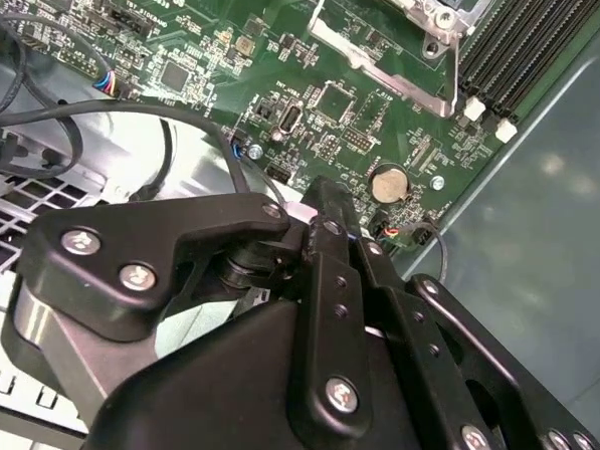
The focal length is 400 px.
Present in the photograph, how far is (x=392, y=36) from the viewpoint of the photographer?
0.188 meters

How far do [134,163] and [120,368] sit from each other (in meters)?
0.186

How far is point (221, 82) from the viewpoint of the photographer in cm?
19.7

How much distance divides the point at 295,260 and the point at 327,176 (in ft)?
0.363

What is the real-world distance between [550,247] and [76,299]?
9.85 inches

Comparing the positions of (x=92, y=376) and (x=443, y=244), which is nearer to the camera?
(x=92, y=376)

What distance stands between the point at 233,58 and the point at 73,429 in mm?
195

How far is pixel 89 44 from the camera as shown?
18.7 cm

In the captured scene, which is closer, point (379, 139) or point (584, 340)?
point (379, 139)

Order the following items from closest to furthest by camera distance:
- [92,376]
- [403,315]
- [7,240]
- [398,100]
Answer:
[92,376], [403,315], [7,240], [398,100]

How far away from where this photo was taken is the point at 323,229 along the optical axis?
123 mm

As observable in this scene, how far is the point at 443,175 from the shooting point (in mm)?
221

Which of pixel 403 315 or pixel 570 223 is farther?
pixel 570 223

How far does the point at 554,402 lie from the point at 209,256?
0.089 m

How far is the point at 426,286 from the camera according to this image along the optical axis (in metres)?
0.120

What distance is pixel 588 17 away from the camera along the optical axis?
0.184m

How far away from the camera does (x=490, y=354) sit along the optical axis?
3.96 inches

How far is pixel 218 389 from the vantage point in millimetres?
61

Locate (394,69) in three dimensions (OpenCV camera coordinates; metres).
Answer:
(0.047, -0.077, 0.195)

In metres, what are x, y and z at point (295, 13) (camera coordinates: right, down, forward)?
(-0.002, -0.098, 0.183)

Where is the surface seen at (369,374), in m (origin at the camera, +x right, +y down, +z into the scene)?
(0.012, 0.026, 0.070)

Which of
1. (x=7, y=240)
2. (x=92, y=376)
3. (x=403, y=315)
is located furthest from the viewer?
(x=7, y=240)
